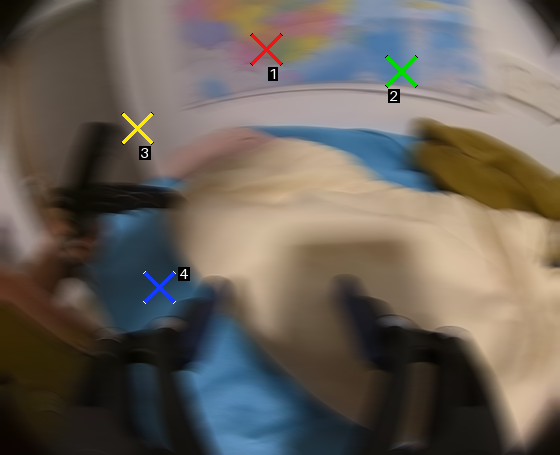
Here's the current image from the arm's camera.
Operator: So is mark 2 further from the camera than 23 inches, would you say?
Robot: no
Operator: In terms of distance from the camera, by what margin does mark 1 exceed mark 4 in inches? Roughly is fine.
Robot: approximately 7 inches
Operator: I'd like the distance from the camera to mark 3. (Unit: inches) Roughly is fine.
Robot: approximately 41 inches
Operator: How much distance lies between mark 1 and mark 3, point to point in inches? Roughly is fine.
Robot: approximately 44 inches
